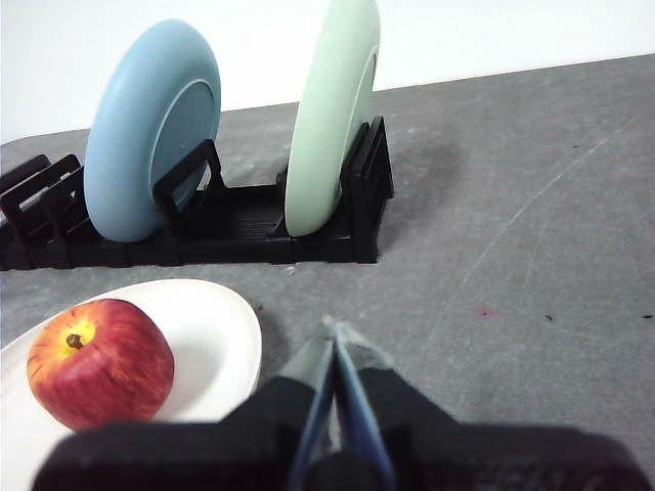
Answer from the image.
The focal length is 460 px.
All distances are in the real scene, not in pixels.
[request] So how far is pixel column 309, row 431 from pixel column 53, row 42?
[reply] 99.0 cm
[request] Estimate depth: pixel column 620, row 254.
[reply] 31.7 cm
[request] Looking at this photo, what's the depth of pixel column 276, row 47?
[reply] 75.9 cm
[request] So which is further, pixel column 528, row 238 or pixel column 231, row 394?
[reply] Pixel column 528, row 238
[request] Which one is farther, camera-wise: pixel column 53, row 42 or pixel column 309, row 431?
[reply] Pixel column 53, row 42
[request] Pixel column 231, row 394 from pixel column 620, row 254, distance?
[reply] 27.2 cm
[request] Report the point-to-point distance between pixel column 528, row 238 and pixel column 276, row 47.
[reply] 57.2 cm
